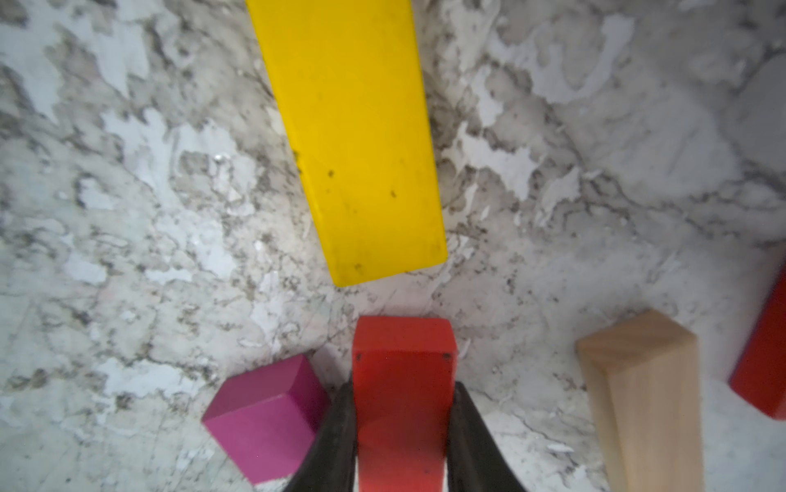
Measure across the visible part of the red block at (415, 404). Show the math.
Actual size ≈ 2.8 cm
Edges: (355, 404), (451, 405)
Apparent size = √((451 - 355)² + (405 - 404)²) = 96 px
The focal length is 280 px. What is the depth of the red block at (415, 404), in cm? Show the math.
Distance from the camera = focal length × actual size / apparent size = 280 × 2.8 / 96 = 8.2 cm
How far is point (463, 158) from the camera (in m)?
0.075
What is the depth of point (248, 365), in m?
0.093
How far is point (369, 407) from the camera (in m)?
0.080
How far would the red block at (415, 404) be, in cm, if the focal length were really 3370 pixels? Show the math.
Distance from the camera = focal length × actual size / apparent size = 3370 × 2.8 / 96 = 98.3 cm
